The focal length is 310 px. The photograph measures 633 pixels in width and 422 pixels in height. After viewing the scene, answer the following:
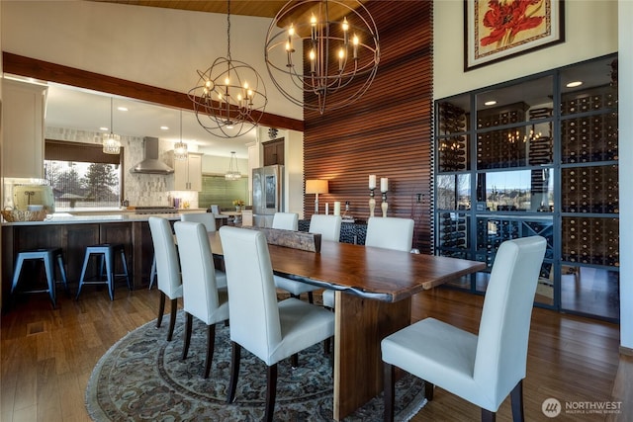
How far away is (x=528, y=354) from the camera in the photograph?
7.29 feet

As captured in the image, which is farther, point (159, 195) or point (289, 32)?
point (159, 195)

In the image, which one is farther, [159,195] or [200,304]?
[159,195]

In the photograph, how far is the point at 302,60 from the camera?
5.91m

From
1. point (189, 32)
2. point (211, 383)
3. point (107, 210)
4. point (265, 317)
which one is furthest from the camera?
point (107, 210)

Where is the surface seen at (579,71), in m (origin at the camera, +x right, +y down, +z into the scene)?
(2.53, -1.35, 2.95)

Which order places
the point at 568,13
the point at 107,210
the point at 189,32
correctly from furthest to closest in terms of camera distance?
the point at 107,210 → the point at 189,32 → the point at 568,13

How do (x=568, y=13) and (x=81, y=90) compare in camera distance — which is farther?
(x=81, y=90)

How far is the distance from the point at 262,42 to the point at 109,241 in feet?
12.8

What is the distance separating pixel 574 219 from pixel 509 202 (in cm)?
59

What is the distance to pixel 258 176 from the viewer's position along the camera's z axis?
654 cm

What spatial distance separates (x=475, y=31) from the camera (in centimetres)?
365

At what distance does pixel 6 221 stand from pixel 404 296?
4.23 meters

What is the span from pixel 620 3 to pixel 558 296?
2.57 m

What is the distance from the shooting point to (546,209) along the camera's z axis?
10.4ft

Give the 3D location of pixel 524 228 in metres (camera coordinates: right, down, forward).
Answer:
(2.28, 0.19, 3.34)

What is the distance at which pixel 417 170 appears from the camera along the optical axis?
4270 millimetres

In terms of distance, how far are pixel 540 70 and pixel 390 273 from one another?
3.03 metres

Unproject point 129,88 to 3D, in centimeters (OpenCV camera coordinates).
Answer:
(-239, -156, 389)

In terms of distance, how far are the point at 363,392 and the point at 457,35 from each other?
4.15m

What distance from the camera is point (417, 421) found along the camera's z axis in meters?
1.57

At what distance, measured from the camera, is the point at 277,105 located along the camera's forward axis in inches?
215

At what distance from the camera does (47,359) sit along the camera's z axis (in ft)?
7.06
